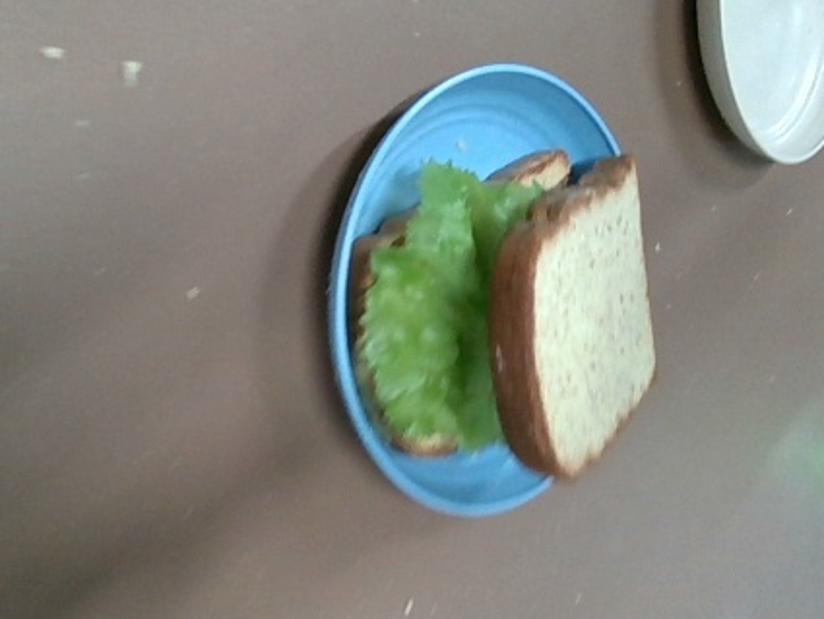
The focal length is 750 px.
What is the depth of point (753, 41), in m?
0.467
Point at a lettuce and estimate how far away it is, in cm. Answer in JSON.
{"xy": [425, 319], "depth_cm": 29.5}
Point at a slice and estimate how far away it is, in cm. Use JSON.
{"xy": [570, 344], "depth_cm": 28.1}
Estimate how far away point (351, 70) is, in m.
0.301
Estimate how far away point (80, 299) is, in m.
0.249
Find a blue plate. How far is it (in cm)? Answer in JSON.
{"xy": [493, 115], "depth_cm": 34.2}
